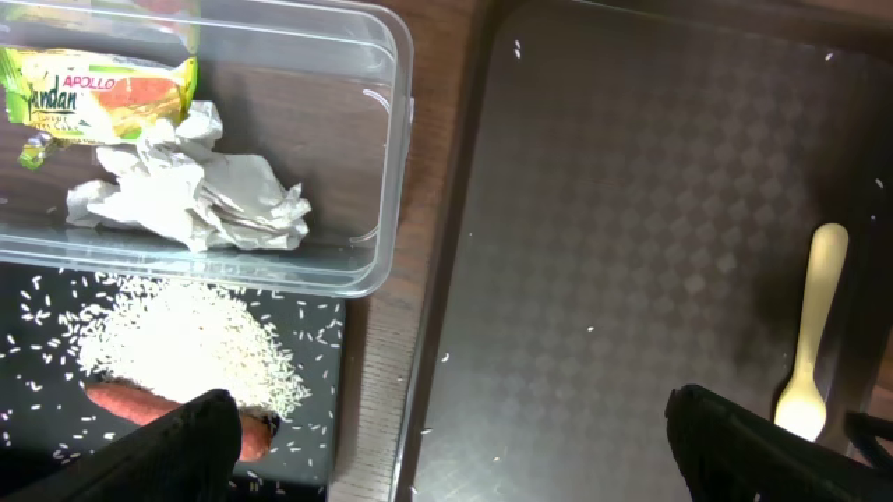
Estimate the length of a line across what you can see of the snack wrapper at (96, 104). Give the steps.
True size: about 5.5 cm
Edge pixels: (96, 143), (98, 54)
Size in pixels = sqrt((98 - 96)^2 + (143 - 54)^2) = 89 px
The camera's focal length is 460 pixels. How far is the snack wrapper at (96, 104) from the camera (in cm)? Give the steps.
Distance from the camera = focal length * true size / size in pixels = 460 * 5.5 / 89 = 28.4 cm
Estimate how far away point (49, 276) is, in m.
0.310
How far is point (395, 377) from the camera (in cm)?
31.6
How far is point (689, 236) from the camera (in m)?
0.303
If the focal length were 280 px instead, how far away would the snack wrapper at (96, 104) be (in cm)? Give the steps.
Distance from the camera = focal length * true size / size in pixels = 280 * 5.5 / 89 = 17.3 cm
